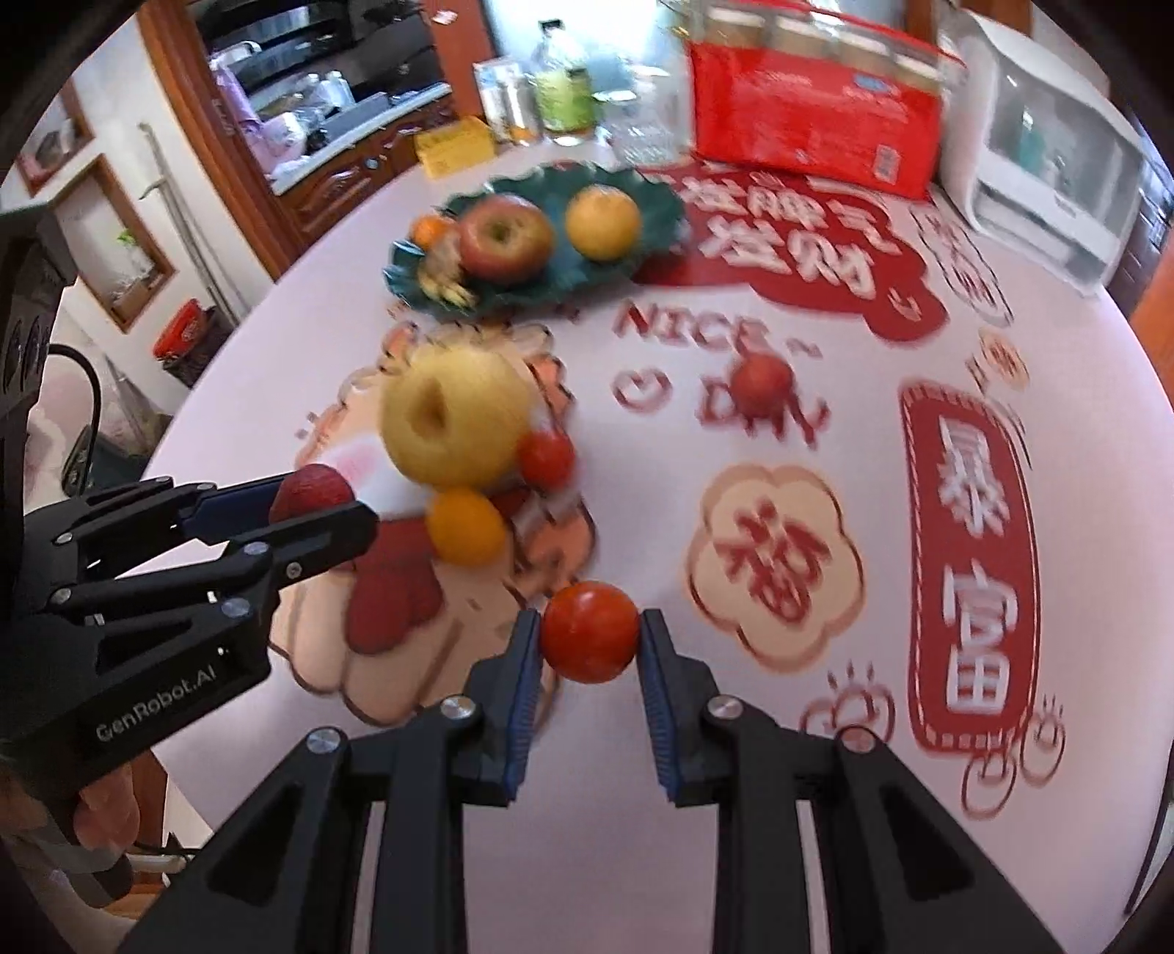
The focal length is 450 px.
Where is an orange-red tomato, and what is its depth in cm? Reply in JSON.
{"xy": [588, 634], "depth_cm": 11.0}
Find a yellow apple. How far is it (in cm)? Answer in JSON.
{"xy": [454, 419], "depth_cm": 17.8}
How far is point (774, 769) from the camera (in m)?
0.061
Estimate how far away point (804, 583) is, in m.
0.175
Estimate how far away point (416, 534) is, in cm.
21.3
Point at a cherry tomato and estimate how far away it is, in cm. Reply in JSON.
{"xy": [544, 452], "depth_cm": 19.6}
